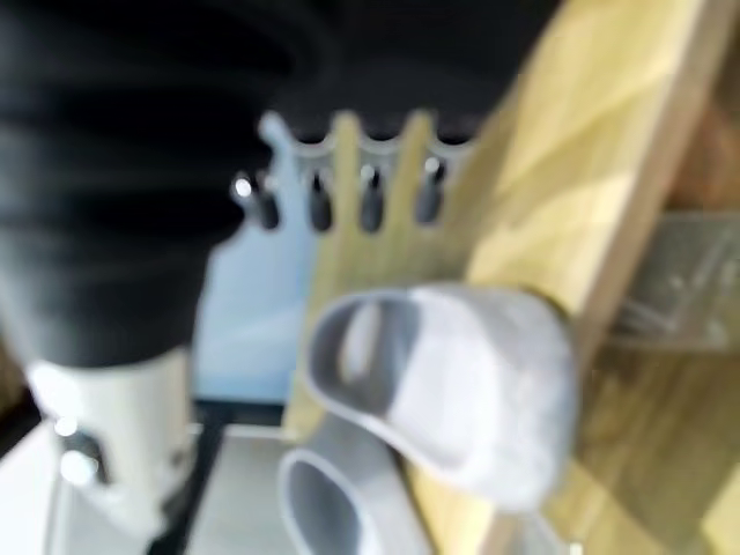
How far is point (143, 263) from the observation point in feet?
0.30

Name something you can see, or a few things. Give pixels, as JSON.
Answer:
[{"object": "grey slipper", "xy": [450, 380]}]

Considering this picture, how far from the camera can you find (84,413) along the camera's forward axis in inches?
4.91

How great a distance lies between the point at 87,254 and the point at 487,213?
0.574ft

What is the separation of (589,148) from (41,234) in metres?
0.17

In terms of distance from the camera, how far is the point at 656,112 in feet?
0.36

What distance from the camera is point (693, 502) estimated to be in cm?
24.4

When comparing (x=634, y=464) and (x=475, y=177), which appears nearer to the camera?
(x=475, y=177)

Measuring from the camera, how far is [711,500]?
0.764 ft

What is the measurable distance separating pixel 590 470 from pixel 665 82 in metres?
0.34

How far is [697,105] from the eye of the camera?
4.21 inches

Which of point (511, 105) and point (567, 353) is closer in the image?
point (567, 353)

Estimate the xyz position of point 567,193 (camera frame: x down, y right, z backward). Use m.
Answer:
(-0.039, 0.082, -0.140)

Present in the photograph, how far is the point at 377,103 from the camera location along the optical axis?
0.07 metres

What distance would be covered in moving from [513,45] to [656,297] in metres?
0.29

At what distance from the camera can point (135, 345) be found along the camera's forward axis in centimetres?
11.3

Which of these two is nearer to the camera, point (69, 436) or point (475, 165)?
point (69, 436)

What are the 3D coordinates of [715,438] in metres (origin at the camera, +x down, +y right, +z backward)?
(0.094, 0.237, -0.235)
